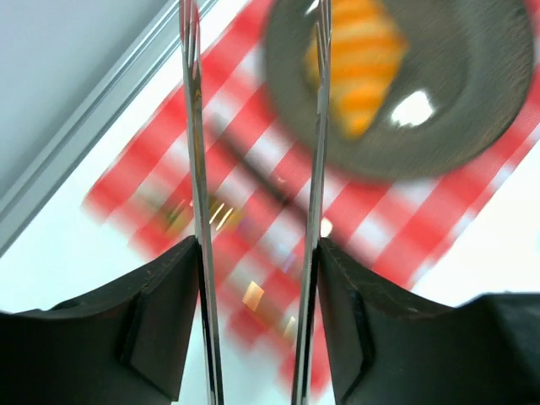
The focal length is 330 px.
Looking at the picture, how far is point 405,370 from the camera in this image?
0.06 m

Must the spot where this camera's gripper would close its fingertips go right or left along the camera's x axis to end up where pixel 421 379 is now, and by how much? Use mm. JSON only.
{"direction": "right", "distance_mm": 30}

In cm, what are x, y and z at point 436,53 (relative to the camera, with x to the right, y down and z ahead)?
(15.6, -14.2, 31.2)

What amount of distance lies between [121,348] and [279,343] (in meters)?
0.27

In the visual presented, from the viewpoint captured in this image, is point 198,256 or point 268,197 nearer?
point 198,256

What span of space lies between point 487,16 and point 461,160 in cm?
14.0

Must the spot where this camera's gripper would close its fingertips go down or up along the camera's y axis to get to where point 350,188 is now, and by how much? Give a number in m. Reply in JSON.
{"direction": "up", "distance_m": 0.032}

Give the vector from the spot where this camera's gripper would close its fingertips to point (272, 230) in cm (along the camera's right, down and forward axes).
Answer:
(0.7, 0.9, 17.5)

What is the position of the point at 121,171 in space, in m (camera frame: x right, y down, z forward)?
(-0.158, -0.033, 0.344)

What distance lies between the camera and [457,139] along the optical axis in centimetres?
29.6

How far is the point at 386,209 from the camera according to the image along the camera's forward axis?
31.2 cm

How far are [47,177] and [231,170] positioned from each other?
0.684 ft

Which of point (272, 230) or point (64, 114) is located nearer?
point (272, 230)

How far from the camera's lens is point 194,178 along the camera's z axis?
1.090 feet

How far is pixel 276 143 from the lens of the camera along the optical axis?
32.8cm

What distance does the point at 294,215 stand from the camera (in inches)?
12.68

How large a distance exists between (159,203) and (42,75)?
0.16 m

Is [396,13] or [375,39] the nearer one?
[375,39]

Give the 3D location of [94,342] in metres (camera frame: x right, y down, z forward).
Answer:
(-0.033, 0.026, 0.061)

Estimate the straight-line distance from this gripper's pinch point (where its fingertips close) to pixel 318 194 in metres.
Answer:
0.18

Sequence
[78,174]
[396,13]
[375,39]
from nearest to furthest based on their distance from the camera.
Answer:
[375,39] < [396,13] < [78,174]

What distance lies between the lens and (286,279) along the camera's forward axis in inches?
12.56

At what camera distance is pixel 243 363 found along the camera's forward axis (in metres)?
0.32

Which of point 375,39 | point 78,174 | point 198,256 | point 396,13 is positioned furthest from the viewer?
point 78,174

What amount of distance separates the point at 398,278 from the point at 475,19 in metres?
0.25

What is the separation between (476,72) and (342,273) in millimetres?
301

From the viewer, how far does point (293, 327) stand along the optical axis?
315 millimetres
